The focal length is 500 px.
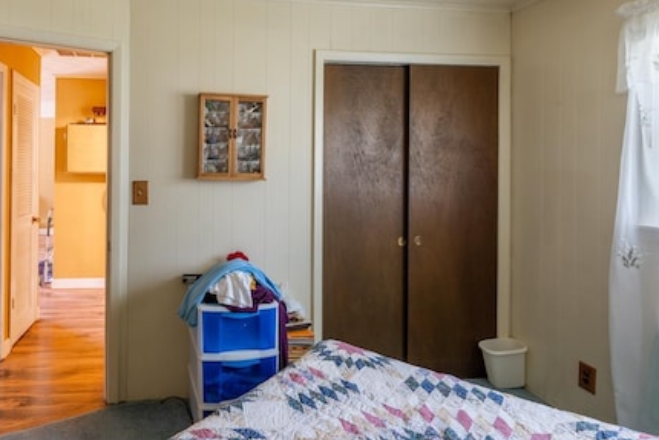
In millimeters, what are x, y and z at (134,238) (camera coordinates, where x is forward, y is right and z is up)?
(2652, -1082, -102)

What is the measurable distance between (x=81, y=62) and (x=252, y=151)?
2.67 metres

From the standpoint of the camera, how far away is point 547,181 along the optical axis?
2985 mm

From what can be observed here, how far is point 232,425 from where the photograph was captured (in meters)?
1.39

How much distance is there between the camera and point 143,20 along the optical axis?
2574 millimetres

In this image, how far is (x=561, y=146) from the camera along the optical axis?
9.39 feet

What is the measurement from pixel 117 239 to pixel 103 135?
290 centimetres

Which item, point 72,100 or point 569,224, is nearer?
point 569,224

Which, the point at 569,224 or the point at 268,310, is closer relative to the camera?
the point at 268,310

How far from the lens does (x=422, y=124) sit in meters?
3.09

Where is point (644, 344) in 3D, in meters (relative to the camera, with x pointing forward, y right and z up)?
(2.38, 1.33, -0.52)

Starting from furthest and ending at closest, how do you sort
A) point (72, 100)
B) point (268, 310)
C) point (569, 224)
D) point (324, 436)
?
point (72, 100)
point (569, 224)
point (268, 310)
point (324, 436)

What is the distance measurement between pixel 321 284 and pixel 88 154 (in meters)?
3.36

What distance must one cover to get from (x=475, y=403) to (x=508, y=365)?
1672 millimetres

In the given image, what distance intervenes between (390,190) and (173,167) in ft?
4.26

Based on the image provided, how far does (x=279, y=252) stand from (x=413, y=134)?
3.54 feet

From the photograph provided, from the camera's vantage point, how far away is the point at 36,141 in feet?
12.4

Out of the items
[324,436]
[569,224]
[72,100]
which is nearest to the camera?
[324,436]

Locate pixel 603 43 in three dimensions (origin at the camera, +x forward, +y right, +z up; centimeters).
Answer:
(258, 133, 87)

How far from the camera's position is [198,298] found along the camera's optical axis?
7.76 feet

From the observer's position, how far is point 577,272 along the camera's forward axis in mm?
2844

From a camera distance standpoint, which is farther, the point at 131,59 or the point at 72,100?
the point at 72,100

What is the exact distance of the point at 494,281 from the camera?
332cm
